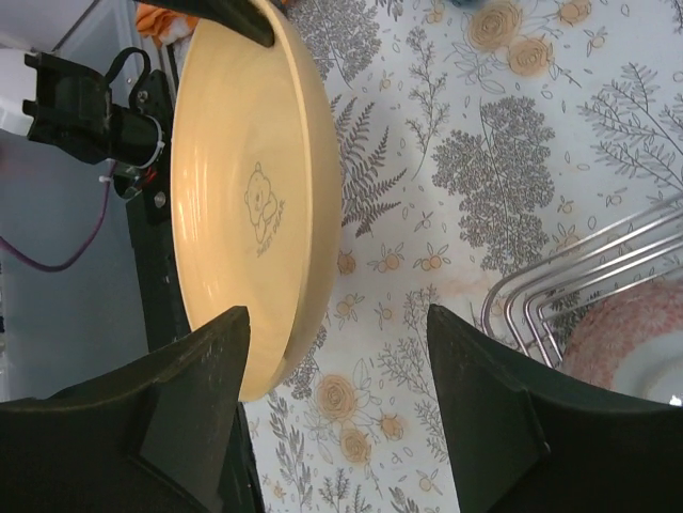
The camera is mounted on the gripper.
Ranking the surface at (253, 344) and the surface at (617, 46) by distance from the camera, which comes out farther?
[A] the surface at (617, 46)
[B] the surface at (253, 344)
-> [A]
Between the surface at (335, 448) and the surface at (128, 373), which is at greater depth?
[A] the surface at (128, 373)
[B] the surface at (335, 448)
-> [B]
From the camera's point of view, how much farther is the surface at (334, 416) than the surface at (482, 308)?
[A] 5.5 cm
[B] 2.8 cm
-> [A]
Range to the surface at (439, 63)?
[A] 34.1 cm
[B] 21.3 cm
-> [A]
